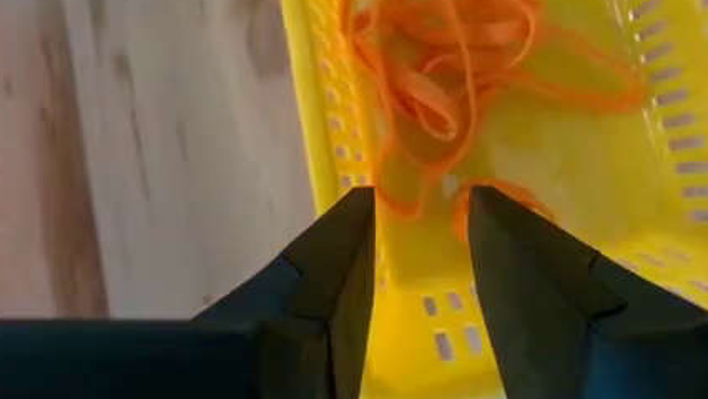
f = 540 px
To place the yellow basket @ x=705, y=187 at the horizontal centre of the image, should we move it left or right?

Left.

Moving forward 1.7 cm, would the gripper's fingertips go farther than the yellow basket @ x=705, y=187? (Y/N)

N.

